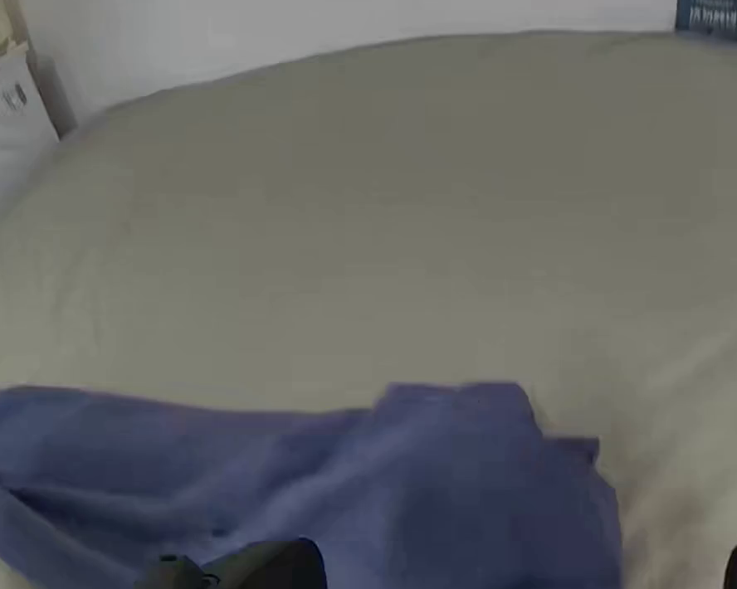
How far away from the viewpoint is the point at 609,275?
31.2 cm

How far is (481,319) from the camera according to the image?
31.8 centimetres

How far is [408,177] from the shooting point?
0.478 m

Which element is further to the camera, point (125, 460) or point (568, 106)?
point (568, 106)

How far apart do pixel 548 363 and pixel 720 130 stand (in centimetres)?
40.2

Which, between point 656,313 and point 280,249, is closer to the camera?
point 656,313

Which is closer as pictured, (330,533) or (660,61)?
(330,533)

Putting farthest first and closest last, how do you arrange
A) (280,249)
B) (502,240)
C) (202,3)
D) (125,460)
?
1. (202,3)
2. (280,249)
3. (502,240)
4. (125,460)

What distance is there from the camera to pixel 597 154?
430 millimetres

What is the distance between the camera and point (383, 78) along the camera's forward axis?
767 mm

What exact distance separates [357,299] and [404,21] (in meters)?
0.902

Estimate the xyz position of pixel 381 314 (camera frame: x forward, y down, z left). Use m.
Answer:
(0.347, 0.015, -0.009)

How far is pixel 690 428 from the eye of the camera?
21.6cm

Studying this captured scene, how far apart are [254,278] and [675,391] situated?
1.140 feet

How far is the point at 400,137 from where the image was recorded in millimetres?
554

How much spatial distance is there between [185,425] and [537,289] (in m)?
0.270

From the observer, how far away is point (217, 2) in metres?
1.078

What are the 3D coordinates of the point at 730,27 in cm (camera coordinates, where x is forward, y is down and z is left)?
(73.9, -65.1, -75.5)

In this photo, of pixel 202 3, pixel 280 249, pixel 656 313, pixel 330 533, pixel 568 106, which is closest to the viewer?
pixel 330 533

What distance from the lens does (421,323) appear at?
1.082ft

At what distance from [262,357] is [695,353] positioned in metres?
0.304

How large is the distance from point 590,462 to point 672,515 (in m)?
0.054

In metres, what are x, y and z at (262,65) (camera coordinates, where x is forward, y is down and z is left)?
(1.165, -0.587, 0.312)
